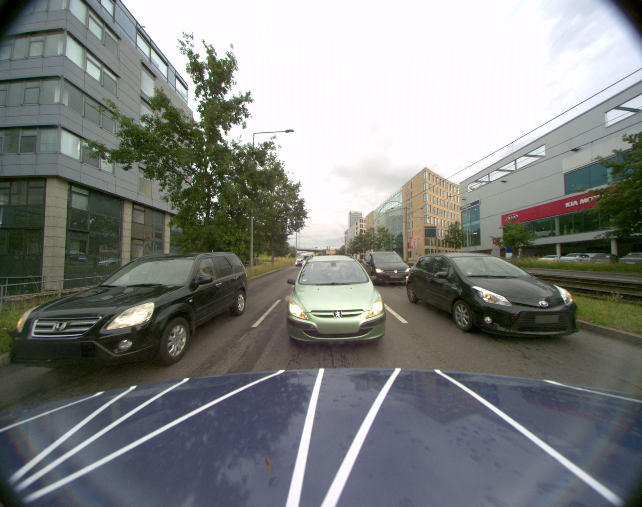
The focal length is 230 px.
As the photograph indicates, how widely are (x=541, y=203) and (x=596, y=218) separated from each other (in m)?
20.7

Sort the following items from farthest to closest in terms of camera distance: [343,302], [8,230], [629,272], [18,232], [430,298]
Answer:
[629,272] → [18,232] → [8,230] → [430,298] → [343,302]

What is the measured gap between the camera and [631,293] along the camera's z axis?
27.9ft

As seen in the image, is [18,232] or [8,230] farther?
[18,232]

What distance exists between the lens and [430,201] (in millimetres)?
69859

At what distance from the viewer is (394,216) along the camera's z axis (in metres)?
29.3

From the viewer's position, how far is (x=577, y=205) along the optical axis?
1185 inches

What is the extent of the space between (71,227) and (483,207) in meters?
60.8

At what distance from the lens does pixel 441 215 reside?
74.5 meters

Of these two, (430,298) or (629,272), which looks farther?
(629,272)

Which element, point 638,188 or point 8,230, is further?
point 638,188

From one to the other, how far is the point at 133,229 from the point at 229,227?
15292mm

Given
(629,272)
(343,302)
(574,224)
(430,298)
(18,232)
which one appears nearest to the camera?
(343,302)

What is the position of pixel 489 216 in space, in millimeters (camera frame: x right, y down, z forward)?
(33734, -7956, 45467)

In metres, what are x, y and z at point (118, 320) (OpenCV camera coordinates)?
(-2.49, 0.79, 2.75)

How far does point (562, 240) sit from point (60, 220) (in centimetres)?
5468

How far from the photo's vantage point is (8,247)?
1790 centimetres

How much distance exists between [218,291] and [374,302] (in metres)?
3.18

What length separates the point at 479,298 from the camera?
4.00m

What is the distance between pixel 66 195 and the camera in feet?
51.4

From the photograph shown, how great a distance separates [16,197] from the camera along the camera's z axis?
653 inches

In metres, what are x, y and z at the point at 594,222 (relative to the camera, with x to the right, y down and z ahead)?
(22.48, -2.78, 18.65)

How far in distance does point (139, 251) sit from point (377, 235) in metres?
66.7
